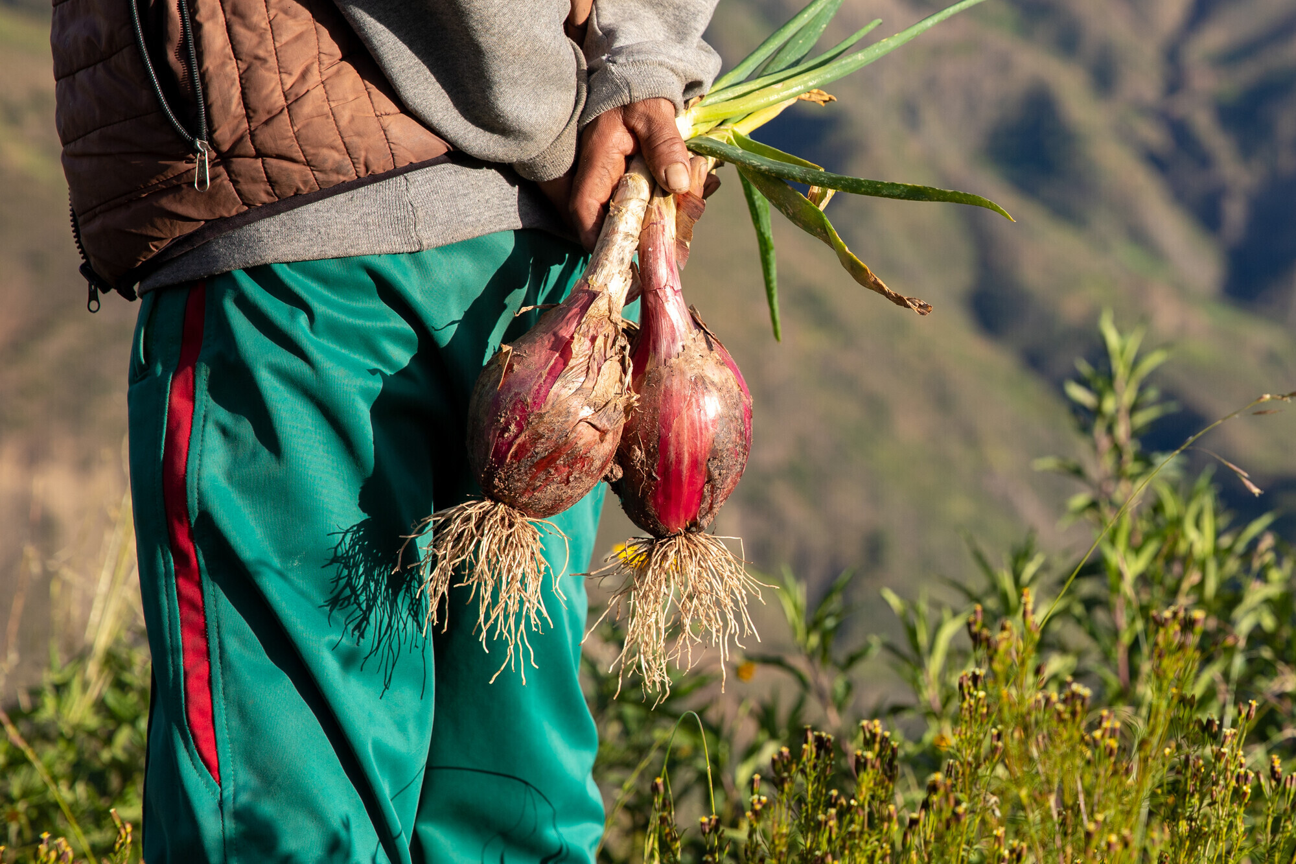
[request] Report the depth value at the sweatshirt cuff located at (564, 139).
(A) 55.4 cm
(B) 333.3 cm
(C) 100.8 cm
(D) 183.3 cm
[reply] C
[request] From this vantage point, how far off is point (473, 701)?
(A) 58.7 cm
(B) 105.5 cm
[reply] B
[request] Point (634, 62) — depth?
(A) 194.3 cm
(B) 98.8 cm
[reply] B
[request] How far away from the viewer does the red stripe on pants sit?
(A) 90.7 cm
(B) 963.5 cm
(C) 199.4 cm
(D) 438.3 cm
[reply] A
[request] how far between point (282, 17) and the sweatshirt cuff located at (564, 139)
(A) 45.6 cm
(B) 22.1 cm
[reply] B
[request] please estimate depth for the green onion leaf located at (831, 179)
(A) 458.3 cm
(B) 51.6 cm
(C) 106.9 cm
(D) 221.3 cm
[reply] C
